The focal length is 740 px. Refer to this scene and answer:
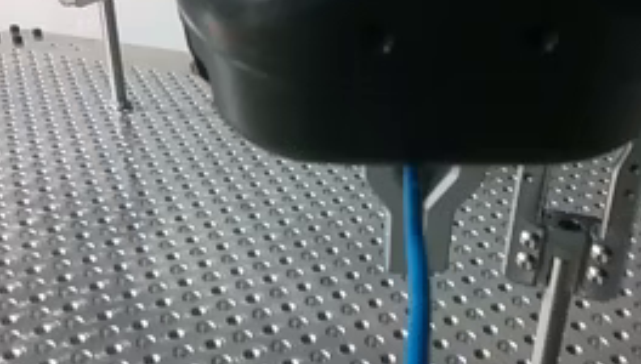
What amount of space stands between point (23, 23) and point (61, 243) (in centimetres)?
112.4

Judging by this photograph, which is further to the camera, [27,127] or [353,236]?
[27,127]

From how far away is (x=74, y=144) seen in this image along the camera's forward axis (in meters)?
0.561

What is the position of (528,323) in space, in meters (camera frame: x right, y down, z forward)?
(0.104, 0.071, 0.360)

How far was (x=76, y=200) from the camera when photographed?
18.87 inches

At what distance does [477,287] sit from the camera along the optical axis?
1.275 ft

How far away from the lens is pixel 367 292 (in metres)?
0.389

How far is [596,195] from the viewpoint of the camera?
0.489 m

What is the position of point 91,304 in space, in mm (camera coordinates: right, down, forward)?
(-115, 62, 377)

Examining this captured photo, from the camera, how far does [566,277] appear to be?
0.669 ft

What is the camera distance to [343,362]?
1.098 feet

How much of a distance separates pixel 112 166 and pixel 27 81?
0.217m

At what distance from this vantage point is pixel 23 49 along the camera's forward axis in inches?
30.62

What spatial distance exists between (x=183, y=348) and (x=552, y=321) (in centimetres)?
19.3

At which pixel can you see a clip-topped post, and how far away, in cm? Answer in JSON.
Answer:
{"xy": [549, 331], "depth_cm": 21.2}

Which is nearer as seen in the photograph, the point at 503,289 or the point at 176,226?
the point at 503,289

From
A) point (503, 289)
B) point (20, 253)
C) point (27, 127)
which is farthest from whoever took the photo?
point (27, 127)

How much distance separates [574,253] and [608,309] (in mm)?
194
